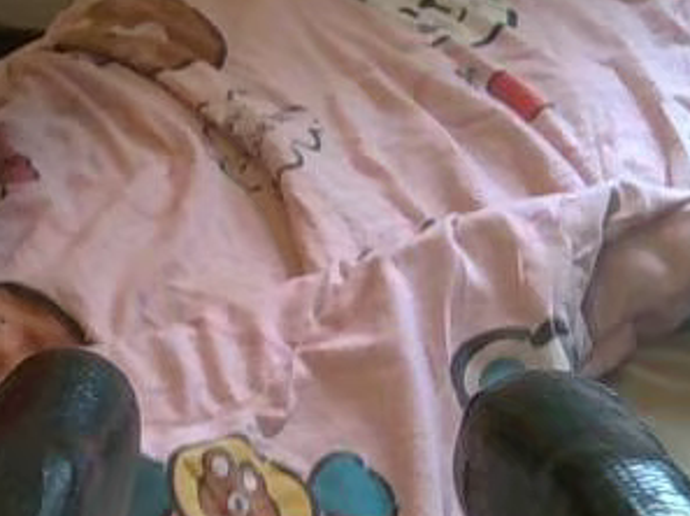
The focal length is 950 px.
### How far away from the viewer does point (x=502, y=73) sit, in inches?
35.6 in

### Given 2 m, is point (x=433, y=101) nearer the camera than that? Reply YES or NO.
YES

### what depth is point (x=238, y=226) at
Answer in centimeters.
65.2 cm

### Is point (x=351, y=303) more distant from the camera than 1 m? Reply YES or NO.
NO

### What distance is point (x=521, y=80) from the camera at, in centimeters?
90.4 cm

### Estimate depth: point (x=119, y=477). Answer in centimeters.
8.9 cm

